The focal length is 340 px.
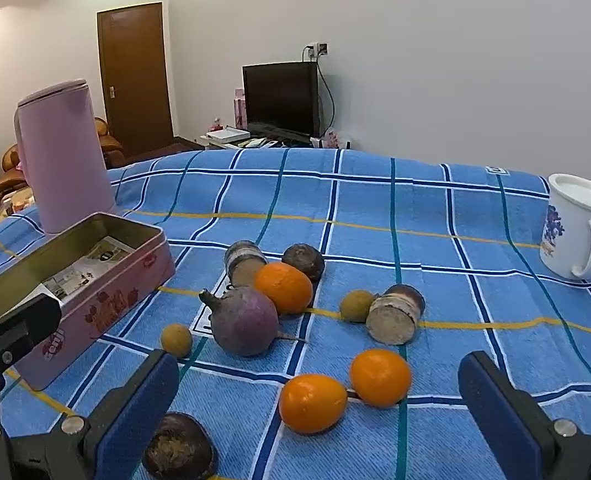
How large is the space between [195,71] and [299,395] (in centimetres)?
376.0

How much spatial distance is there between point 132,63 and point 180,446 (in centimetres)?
464.5

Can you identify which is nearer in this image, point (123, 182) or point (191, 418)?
point (191, 418)

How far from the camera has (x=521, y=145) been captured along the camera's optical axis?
1.065 meters

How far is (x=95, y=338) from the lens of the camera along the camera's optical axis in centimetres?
25.4

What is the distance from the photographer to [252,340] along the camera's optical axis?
8.72 inches

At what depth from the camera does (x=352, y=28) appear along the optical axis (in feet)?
4.980

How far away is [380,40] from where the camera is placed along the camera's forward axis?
1.415 meters

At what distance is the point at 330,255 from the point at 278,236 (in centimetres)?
7.5

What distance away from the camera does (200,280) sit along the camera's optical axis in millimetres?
327

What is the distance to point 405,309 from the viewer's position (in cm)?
22.8

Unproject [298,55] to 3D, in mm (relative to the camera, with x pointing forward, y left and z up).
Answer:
(1914, -5, 1165)

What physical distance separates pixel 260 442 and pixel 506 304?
0.773 ft

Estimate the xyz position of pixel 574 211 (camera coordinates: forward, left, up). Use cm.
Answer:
(25.5, -28.0, 3.4)

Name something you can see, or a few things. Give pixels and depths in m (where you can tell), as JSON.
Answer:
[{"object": "blue checked tablecloth", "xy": [479, 273], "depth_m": 0.304}, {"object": "purple beet", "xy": [246, 320], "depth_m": 0.219}, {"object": "open pink tin box", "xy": [82, 284]}, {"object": "white mug", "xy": [579, 227], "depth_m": 0.256}]

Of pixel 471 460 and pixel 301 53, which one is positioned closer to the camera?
pixel 471 460

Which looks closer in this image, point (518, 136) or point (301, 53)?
point (518, 136)

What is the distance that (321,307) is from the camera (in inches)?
11.08
